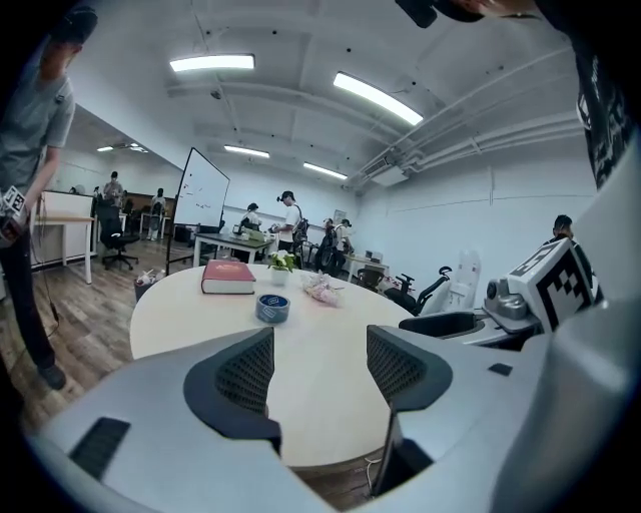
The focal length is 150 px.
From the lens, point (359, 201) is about 5.74 m away.
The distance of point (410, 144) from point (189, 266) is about 5.16 m.
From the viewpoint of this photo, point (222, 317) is 0.32 m away.
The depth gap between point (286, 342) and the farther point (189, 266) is 2.09 m.
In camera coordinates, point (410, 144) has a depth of 2.56 m.
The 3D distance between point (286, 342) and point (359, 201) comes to 6.14 m.
